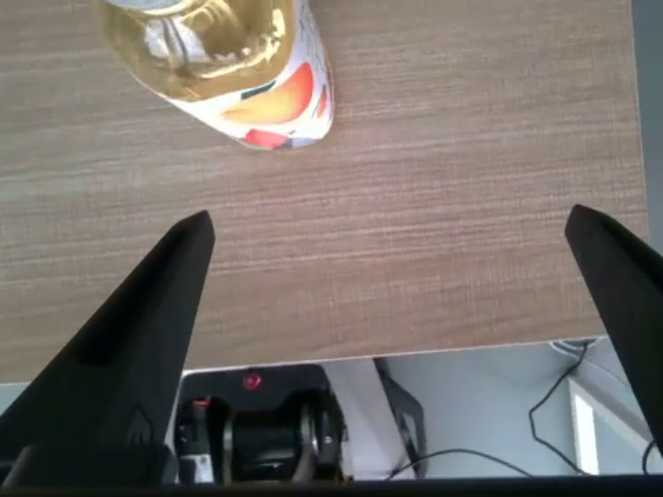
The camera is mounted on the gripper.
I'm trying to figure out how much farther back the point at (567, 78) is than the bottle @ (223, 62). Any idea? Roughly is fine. roughly 0.12 metres
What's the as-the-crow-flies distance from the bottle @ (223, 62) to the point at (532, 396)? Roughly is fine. roughly 1.05 metres
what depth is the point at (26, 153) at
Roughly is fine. roughly 0.30 metres
